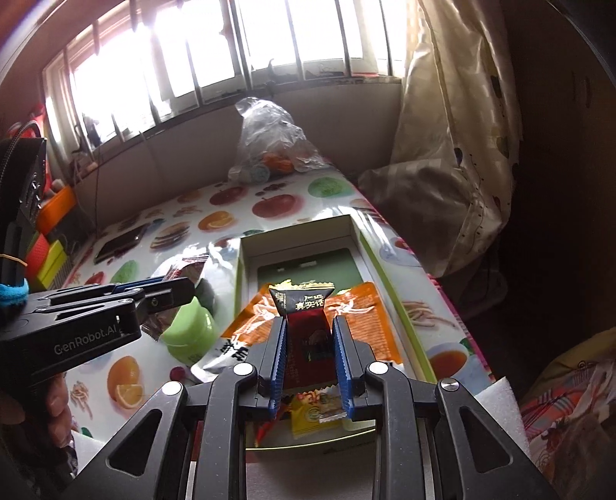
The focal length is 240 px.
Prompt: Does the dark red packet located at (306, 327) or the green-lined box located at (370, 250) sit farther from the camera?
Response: green-lined box

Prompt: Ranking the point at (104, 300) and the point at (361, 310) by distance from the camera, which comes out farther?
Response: point at (361, 310)

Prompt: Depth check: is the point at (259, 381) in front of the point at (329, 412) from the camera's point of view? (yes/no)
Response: Yes.

